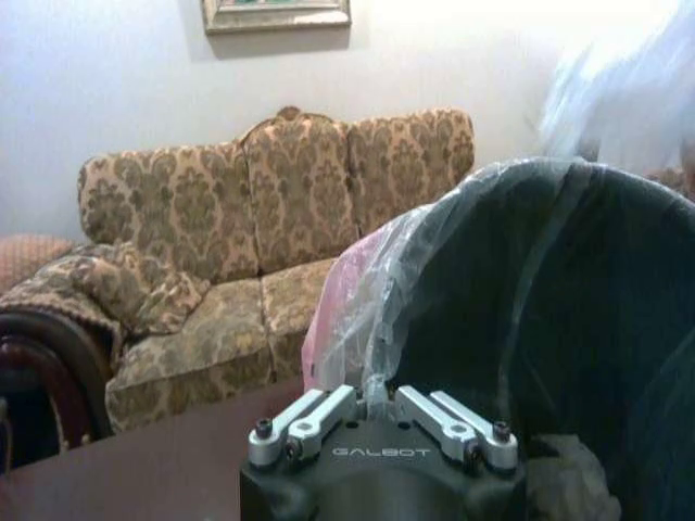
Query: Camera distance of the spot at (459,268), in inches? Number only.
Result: 11.0
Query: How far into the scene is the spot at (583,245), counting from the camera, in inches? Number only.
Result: 11.1
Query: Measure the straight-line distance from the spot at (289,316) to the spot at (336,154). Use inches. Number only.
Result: 31.6
